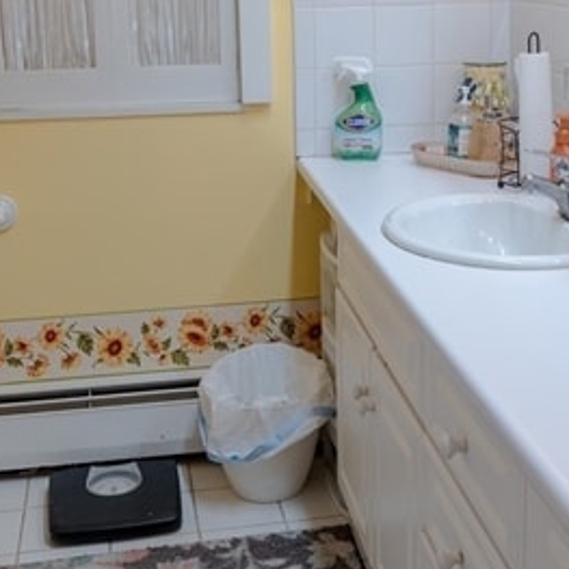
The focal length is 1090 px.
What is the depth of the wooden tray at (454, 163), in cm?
248.2
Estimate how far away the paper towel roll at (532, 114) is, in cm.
237.1
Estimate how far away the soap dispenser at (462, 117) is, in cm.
251.0
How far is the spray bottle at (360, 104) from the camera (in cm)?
265.0
